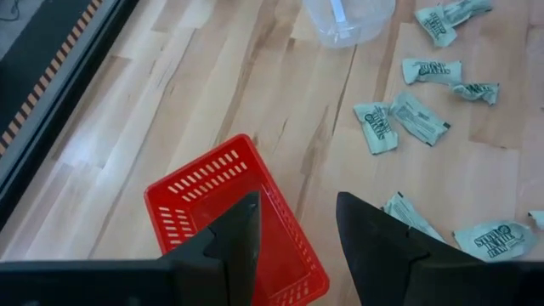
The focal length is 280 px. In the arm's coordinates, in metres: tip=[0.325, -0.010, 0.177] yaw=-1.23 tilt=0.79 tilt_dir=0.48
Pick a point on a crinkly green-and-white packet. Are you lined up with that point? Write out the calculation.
Crinkly green-and-white packet: at (423, 70)
Where the gripper would land, going straight down: (307, 242)
Gap right in the image ≈ 0.137 m
Gap up in the image ≈ 0.185 m
Image right, in the arm's axes = (cos(yaw), sin(yaw)) = (cos(-1.23), sin(-1.23)) = (0.334, -0.942)
Image up, in the arm's axes = (-sin(yaw), cos(yaw)) = (0.942, 0.334)
Move = gap right × image right + gap up × image up = 0.137 × (0.334, -0.942) + 0.185 × (0.942, 0.334) = (0.220, -0.067) m
Target = tip + move = (0.325, -0.010) + (0.220, -0.067) = (0.545, -0.077) m
Length of the move = √(0.220² + (-0.067)²) = 0.230 m
Lined up (within 0.02 m)? 0.230 ≥ 0.02, so no
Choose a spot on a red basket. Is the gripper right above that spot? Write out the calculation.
Red basket: at (189, 198)
Where the gripper would land, going straight down: (307, 242)
Gap right in the image ≈ -0.123 m
Gap up in the image ≈ 0.053 m
Image right, in the arm's axes = (cos(yaw), sin(yaw)) = (cos(-1.23), sin(-1.23)) = (0.334, -0.942)
Image up, in the arm's axes = (-sin(yaw), cos(yaw)) = (0.942, 0.334)
Move = gap right × image right + gap up × image up = -0.123 × (0.334, -0.942) + 0.053 × (0.942, 0.334) = (0.009, 0.134) m
Target = tip + move = (0.325, -0.010) + (0.009, 0.134) = (0.334, 0.124) m
Length of the move = √(0.009² + 0.134²) = 0.134 m
Lined up (within 0.02 m)? 0.134 ≥ 0.02, so no
